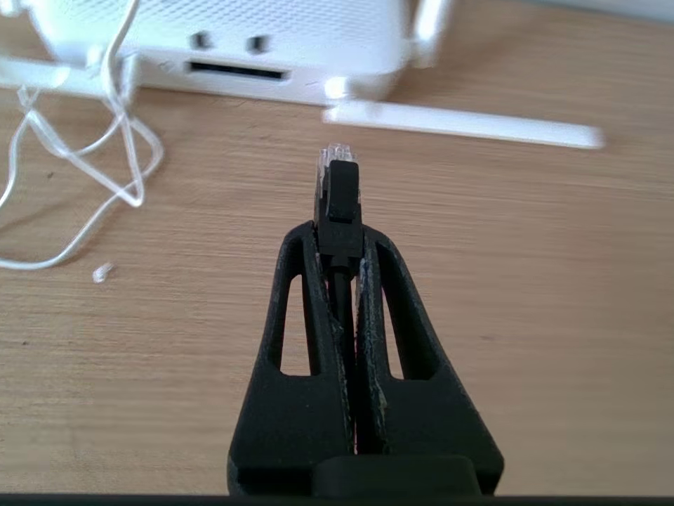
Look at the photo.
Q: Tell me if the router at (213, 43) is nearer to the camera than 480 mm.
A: yes
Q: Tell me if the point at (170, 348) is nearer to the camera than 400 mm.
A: yes
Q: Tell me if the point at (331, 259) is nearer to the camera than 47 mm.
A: no
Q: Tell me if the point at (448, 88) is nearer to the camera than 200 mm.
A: no
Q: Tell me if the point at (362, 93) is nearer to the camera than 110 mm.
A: no
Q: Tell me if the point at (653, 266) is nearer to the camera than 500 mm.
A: yes
